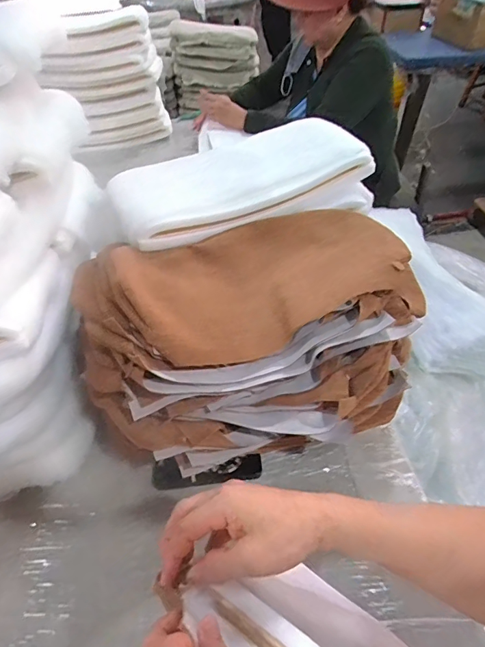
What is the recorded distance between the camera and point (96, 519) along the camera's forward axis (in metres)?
0.656

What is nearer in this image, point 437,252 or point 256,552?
point 256,552

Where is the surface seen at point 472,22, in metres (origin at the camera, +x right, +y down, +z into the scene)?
(0.994, -1.301, 1.868)

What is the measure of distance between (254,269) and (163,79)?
198.2 centimetres

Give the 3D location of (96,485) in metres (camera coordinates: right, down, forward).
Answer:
(-0.226, 0.252, 0.681)

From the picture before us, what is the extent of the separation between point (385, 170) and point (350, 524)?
4.552 ft

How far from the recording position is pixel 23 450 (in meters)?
0.658

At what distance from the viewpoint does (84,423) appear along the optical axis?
698 millimetres

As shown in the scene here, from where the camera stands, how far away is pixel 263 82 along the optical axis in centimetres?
155.9

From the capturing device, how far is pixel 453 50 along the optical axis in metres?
2.323

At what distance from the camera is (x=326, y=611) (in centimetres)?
42.6

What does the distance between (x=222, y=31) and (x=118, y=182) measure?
1.787 metres

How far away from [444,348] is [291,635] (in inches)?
31.42

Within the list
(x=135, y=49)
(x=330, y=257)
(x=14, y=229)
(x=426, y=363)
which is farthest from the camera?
(x=135, y=49)

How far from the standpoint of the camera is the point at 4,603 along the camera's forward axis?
1.922ft

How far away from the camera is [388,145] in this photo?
160.8 centimetres

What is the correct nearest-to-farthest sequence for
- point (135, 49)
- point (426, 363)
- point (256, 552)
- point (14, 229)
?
1. point (256, 552)
2. point (14, 229)
3. point (426, 363)
4. point (135, 49)

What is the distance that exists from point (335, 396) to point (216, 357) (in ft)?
0.533

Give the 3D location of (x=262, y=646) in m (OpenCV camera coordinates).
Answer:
(0.017, 0.270, 0.367)

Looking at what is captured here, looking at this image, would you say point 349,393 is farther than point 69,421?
No

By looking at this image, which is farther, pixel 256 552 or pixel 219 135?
pixel 219 135

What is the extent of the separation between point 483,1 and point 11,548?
236.4cm

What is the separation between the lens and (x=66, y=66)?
1.190 m
